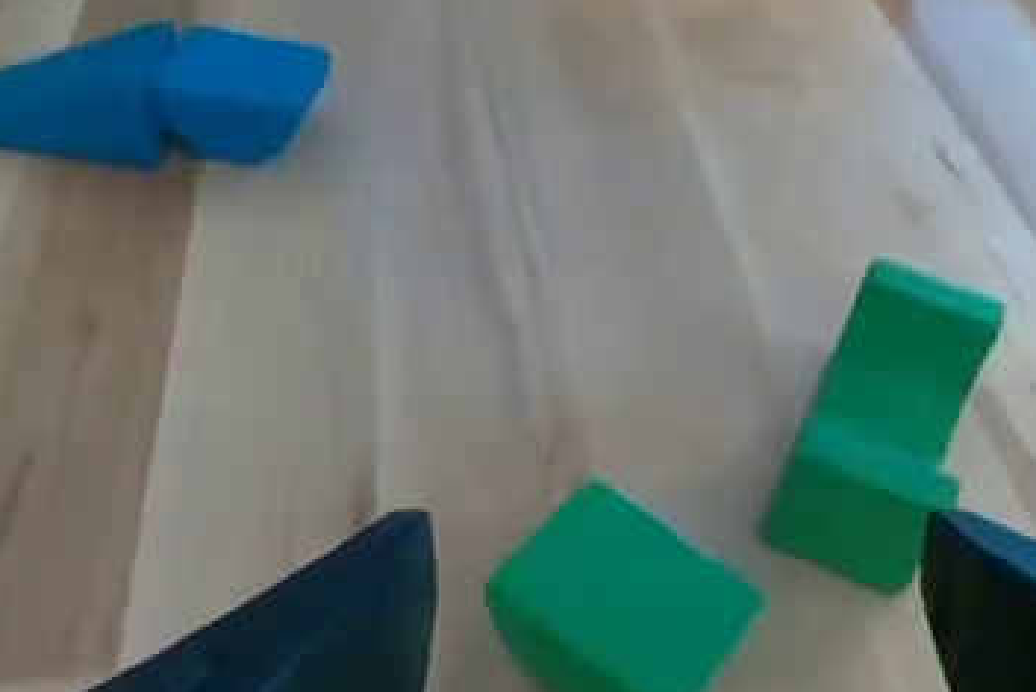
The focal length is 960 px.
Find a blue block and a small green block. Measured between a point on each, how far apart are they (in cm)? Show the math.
Blue block: pixel (239, 83), depth ≈ 24.0 cm
Small green block: pixel (925, 325), depth ≈ 19.8 cm
Gap across the image ≈ 17.0 cm
Depth gap = 24.0 − 19.8 = 4.2 cm
Distance = √(gap across the image² + depth gap²) = √(17.0² + 4.2²) = 17.5 cm
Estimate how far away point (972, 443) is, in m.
0.212
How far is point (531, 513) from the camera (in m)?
0.190
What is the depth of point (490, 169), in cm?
26.0
